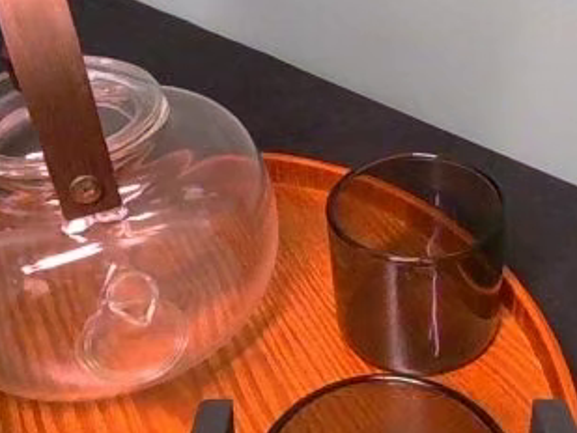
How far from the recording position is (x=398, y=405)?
196 mm

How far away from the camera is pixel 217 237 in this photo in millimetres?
276

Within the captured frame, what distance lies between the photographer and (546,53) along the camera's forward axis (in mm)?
363

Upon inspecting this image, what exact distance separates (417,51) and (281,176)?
0.121 meters

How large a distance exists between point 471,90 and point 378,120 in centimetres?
6.5

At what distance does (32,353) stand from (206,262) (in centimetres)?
6.6

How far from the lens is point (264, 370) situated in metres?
0.291

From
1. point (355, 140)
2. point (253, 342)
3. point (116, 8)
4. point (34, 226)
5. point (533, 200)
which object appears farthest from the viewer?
point (116, 8)

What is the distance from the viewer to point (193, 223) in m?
0.269

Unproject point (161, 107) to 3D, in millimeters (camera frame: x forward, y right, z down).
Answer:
(288, -48, -42)

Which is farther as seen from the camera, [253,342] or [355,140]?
[355,140]

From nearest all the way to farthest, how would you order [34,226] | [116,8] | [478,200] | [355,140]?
[34,226] < [478,200] < [355,140] < [116,8]

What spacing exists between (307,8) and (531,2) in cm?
18.4

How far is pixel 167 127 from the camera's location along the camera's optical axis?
0.939ft

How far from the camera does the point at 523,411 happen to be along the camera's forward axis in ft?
0.851

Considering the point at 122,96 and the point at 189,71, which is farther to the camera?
the point at 189,71

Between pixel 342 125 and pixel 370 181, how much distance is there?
0.164 meters

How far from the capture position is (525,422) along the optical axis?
0.839 feet

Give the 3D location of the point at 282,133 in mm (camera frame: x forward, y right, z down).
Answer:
(452, -3, -51)

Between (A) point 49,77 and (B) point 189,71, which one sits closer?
(A) point 49,77

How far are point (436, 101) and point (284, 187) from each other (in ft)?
0.388

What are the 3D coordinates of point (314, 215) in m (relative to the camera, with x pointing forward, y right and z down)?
(0.370, 0.014, -0.001)

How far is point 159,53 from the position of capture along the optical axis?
576 millimetres
